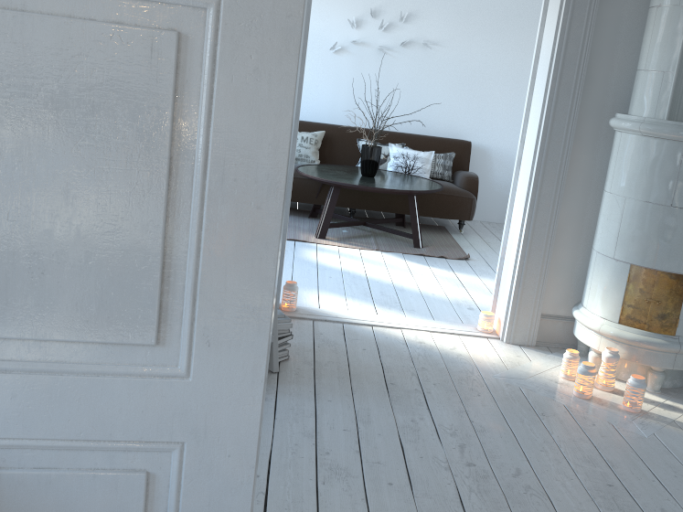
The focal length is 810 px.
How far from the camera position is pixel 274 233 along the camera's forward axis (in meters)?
1.30

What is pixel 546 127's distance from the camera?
4.34m

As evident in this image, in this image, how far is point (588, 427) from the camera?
3.58 m

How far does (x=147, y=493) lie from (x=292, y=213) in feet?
20.7

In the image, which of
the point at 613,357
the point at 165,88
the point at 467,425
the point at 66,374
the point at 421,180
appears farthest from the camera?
the point at 421,180

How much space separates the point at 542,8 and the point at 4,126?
3868 mm

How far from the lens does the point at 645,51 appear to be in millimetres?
4050

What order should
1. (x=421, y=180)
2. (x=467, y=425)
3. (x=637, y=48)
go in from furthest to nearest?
(x=421, y=180)
(x=637, y=48)
(x=467, y=425)

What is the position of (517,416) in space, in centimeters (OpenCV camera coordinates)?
(78, 71, 360)

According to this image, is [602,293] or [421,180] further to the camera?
[421,180]

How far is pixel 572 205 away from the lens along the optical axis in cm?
449

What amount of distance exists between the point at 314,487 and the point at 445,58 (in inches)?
243

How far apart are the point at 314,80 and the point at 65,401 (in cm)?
716

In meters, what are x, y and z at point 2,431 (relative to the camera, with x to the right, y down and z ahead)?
(-0.54, 0.28, 1.29)

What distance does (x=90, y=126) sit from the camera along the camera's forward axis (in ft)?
3.94

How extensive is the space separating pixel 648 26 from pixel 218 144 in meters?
3.42

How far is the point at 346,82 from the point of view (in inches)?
322

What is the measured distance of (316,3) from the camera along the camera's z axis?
26.2 feet

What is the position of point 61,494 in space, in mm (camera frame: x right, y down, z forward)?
(-462, 393, 1335)

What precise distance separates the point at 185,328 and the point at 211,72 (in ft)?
1.34

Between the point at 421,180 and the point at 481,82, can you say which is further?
the point at 481,82

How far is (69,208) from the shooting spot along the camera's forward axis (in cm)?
122
